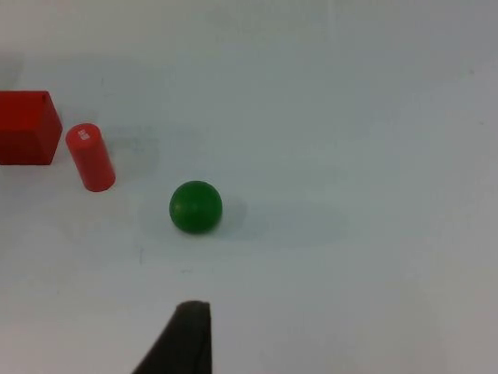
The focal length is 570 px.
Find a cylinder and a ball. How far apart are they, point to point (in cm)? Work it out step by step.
Cylinder: at (91, 157), depth ≈ 47.0 cm
Ball: at (196, 206), depth ≈ 44.8 cm
Gap in the image plane ≈ 9.6 cm
Depth gap = 47.0 - 44.8 = 2.2 cm
Distance = √(gap in the image plane² + depth gap²) = √(9.6² + 2.2²) = 9.8 cm
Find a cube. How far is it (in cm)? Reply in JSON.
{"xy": [22, 128], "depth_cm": 49.1}
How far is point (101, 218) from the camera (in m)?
0.484
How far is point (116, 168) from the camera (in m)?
0.521
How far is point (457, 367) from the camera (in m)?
0.390
